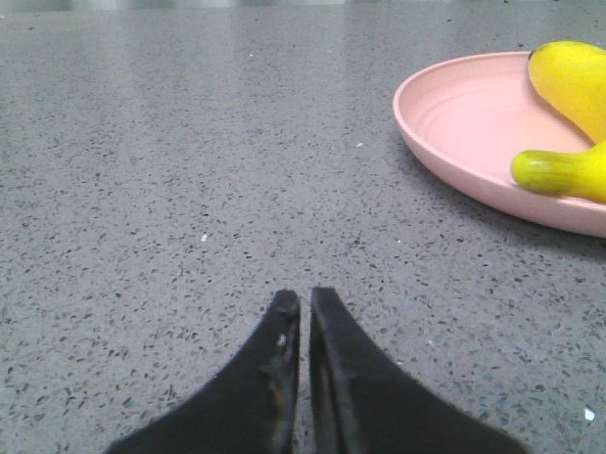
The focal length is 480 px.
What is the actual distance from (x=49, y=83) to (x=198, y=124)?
0.514ft

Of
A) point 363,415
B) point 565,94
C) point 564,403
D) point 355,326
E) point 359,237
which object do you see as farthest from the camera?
point 565,94

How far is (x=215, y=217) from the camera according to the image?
0.764 feet

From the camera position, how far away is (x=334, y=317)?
96mm

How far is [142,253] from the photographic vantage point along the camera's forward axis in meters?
0.211

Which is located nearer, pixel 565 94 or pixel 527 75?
pixel 565 94

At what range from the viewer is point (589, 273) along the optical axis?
0.651 ft

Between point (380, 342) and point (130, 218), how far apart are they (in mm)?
134

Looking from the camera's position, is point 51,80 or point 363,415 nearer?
point 363,415

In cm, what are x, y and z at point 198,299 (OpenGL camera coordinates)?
(-4.1, -2.8, -18.8)

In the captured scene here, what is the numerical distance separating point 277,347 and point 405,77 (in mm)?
352

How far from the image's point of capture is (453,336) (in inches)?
6.81

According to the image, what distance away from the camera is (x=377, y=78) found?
391 mm

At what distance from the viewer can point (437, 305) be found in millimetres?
185

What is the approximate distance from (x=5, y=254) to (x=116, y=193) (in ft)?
0.193

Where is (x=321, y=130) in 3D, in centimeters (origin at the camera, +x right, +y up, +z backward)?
(1.2, 6.3, -31.2)

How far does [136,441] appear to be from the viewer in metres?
0.056

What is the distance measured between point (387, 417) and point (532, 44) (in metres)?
0.502

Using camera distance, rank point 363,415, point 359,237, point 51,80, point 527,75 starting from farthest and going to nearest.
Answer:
point 51,80 > point 527,75 > point 359,237 > point 363,415

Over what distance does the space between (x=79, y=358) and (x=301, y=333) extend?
101 millimetres

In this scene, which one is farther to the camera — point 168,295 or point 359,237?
point 359,237

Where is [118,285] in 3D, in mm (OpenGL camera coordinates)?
(-74, -23, -196)

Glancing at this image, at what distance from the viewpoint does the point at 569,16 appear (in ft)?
1.832
